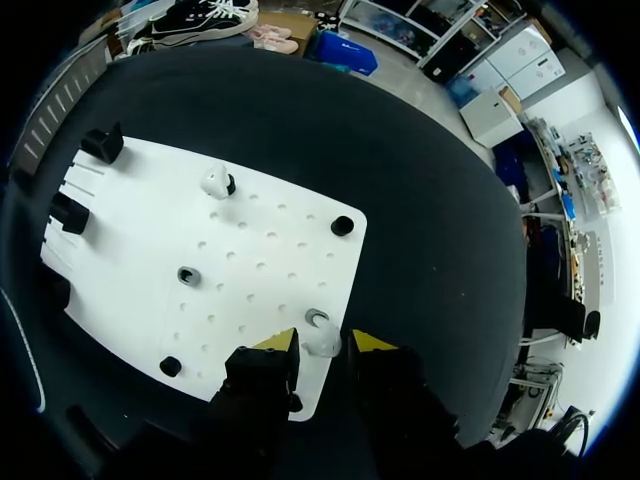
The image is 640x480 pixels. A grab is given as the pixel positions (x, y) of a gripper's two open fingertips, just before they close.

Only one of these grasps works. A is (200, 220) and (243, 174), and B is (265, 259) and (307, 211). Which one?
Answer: A

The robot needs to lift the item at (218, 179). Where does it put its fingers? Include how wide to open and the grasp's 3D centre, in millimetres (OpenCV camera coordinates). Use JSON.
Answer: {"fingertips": [[193, 210], [249, 185]], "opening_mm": 38, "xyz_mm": [-62, -32, 113]}

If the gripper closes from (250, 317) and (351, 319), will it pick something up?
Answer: No

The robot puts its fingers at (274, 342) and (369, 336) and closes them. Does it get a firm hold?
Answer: Yes

